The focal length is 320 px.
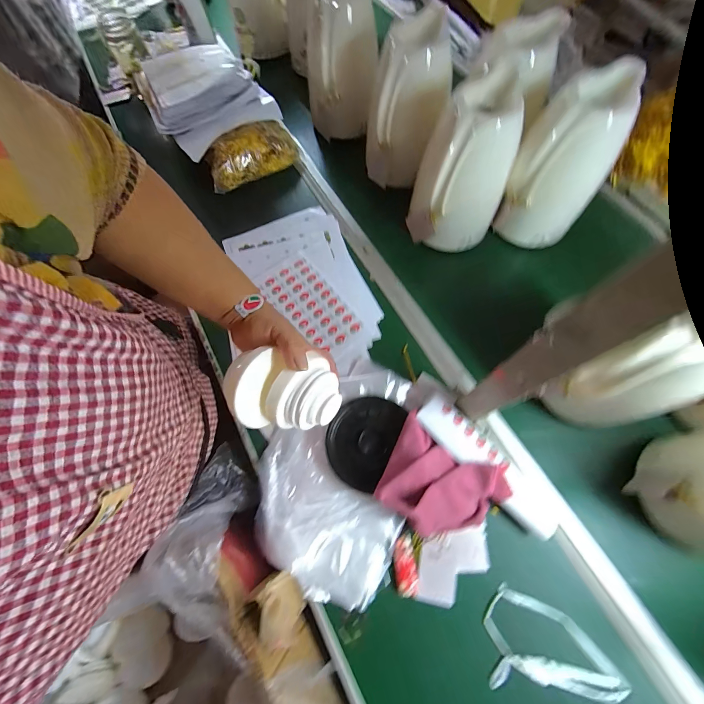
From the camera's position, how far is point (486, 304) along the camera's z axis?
27.92 inches

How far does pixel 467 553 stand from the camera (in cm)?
43.3

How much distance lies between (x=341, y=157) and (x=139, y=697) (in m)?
1.157

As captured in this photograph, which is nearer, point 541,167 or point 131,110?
point 541,167

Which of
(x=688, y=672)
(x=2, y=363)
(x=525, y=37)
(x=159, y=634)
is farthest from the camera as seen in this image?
(x=159, y=634)

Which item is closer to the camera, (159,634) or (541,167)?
(541,167)

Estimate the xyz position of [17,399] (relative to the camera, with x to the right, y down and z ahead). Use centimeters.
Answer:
(-17.7, 2.5, 16.6)

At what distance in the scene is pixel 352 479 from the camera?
0.463 m

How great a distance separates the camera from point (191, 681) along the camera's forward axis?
57.5cm

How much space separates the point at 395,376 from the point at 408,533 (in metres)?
0.231

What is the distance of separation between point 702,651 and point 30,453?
799 mm

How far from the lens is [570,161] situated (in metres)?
0.482

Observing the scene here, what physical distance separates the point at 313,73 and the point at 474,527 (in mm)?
971

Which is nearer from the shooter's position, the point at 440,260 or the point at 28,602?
the point at 28,602

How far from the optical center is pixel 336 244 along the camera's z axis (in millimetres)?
636

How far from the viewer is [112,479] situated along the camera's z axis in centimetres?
22.1

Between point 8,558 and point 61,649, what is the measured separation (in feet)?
0.435

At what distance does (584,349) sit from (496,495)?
29.0cm

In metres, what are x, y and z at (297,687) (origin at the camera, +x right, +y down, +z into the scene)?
(-0.061, 0.380, 0.357)

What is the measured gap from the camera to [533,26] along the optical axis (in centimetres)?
52.9

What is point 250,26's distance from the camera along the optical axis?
0.819 m

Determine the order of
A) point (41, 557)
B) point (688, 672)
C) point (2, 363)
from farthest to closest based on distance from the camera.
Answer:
1. point (688, 672)
2. point (41, 557)
3. point (2, 363)

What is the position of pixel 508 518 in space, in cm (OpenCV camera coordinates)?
(22.6, 24.1, 45.7)
